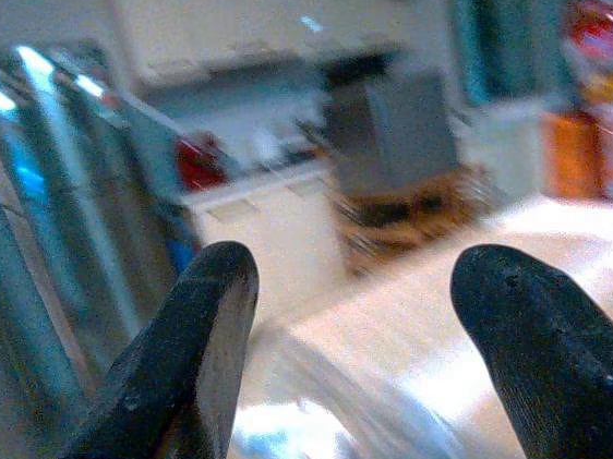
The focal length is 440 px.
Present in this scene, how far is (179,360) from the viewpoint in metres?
0.062

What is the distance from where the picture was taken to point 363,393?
324 millimetres

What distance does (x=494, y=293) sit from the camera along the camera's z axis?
3.29 inches

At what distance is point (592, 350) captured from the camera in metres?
0.061

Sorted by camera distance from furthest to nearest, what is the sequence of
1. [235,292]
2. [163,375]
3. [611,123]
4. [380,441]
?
[611,123]
[380,441]
[235,292]
[163,375]

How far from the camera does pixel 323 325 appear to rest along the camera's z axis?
1.419 feet

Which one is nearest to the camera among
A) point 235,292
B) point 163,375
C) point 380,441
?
point 163,375

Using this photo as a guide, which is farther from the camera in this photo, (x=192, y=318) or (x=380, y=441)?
(x=380, y=441)

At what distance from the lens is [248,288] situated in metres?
0.094

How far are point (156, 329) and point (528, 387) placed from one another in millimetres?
60

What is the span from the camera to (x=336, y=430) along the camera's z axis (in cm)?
34.0

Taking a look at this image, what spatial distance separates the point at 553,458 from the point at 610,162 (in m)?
0.567

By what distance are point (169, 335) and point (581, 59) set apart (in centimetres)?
62.7

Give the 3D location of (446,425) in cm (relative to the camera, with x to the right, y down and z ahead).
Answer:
(8.7, 12.2, 27.1)

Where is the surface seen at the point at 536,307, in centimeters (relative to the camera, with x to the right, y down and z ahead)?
(3.8, 1.3, 7.2)

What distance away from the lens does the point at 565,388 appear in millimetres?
62

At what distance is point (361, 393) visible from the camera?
325 mm

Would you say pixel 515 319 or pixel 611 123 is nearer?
pixel 515 319

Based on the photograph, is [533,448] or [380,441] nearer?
[533,448]

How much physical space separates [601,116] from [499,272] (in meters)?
0.557

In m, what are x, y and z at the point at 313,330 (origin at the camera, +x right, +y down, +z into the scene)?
(0.007, 0.098, 0.426)

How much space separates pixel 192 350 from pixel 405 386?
0.288 meters
